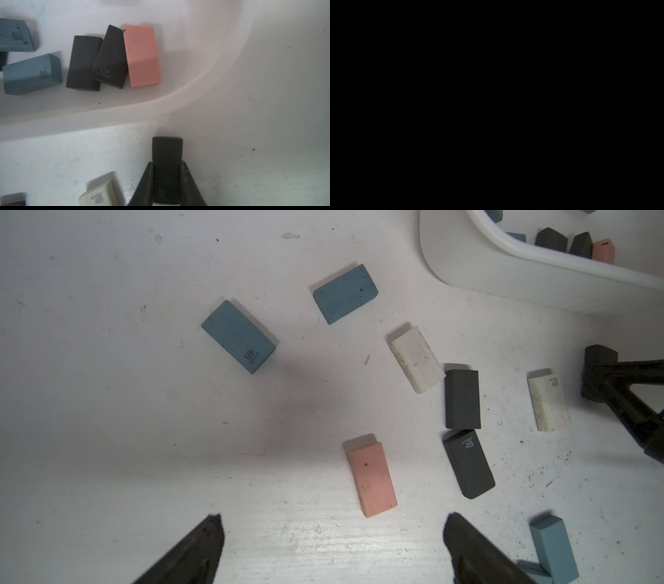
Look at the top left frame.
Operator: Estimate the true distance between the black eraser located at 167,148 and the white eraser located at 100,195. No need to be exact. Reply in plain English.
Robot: About 6 cm apart.
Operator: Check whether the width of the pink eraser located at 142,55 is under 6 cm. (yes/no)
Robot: Yes
